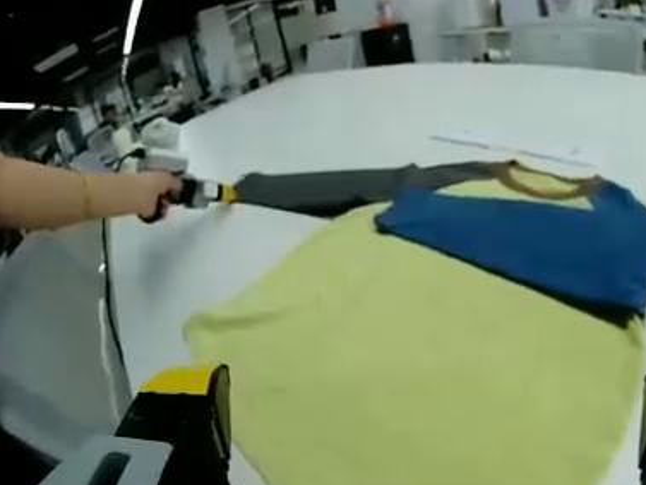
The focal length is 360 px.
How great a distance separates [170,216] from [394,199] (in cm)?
45.8

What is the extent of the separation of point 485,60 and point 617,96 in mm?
2492

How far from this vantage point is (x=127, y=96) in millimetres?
4716

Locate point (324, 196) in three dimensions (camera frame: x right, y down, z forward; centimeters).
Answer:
(0.2, -6.3, 49.9)

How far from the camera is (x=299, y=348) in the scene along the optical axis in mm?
300

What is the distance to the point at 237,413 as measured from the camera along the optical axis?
0.263 metres

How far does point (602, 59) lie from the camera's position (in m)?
0.709

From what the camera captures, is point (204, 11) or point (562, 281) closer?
point (562, 281)

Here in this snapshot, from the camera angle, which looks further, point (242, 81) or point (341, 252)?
point (242, 81)

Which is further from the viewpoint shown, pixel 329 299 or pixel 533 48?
pixel 533 48

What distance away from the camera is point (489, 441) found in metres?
0.179

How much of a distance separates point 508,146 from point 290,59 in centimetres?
593.2

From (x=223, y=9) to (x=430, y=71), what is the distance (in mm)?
5446

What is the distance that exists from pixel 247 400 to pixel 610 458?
10.12 inches

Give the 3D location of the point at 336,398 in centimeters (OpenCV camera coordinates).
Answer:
(0.4, 11.2, 24.7)

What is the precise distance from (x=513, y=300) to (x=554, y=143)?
0.327m

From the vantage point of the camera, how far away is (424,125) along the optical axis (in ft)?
2.128

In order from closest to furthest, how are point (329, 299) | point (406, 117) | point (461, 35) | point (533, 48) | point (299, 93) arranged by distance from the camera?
point (329, 299)
point (406, 117)
point (533, 48)
point (299, 93)
point (461, 35)

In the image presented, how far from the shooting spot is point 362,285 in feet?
1.104

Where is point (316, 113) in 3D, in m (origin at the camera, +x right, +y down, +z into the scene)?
(-0.031, -0.355, 0.976)

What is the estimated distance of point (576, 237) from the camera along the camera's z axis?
272 mm

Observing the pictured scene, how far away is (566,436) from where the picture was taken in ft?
0.514

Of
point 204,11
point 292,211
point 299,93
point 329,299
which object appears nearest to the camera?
point 329,299
